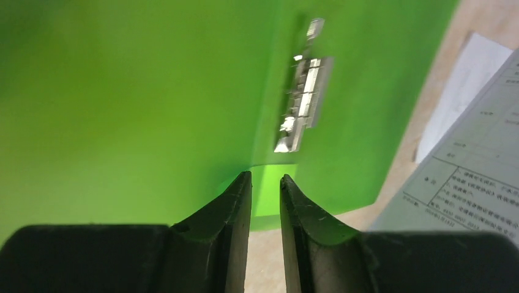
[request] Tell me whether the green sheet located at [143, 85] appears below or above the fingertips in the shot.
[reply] The green sheet located at [143, 85] appears above the fingertips in the shot.
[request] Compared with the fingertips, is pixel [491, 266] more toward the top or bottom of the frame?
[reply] Pixel [491, 266] is closer to the bottom edge than the fingertips.
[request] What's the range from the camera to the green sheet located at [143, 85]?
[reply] The depth is 19.7 cm.
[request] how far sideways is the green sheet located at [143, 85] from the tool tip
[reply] Roughly 9.0 cm left.
